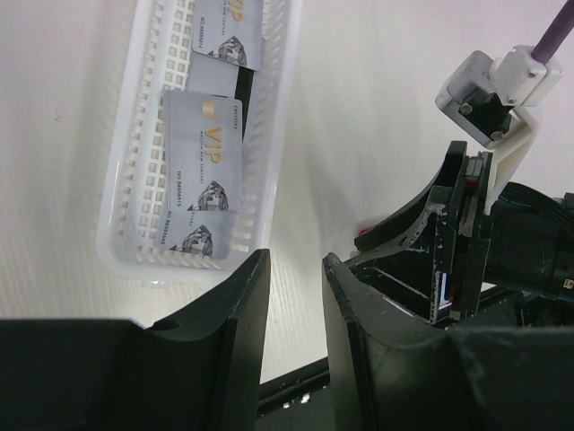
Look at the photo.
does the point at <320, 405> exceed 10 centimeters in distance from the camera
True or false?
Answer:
True
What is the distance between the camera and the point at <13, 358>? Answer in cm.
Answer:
Its depth is about 3.2 centimeters.
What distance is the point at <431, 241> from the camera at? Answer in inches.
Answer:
Somewhere near 8.2 inches.
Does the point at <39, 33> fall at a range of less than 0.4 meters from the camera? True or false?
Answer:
True
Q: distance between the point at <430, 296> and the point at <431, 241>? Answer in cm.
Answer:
It comes to 4.1 centimeters.
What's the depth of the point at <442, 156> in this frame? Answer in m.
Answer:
I'd estimate 0.388 meters.
